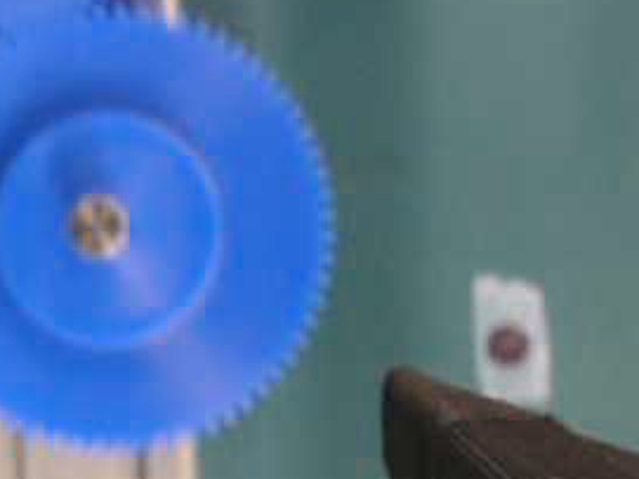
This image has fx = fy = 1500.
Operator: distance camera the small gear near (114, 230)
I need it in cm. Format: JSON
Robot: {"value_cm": 31.5}
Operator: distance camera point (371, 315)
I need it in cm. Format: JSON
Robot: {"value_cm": 39.7}
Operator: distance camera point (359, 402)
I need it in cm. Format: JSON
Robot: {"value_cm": 39.6}
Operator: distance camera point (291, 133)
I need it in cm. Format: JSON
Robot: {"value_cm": 34.1}
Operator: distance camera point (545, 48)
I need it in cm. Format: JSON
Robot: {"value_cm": 40.1}
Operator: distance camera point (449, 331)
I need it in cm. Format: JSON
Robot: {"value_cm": 39.8}
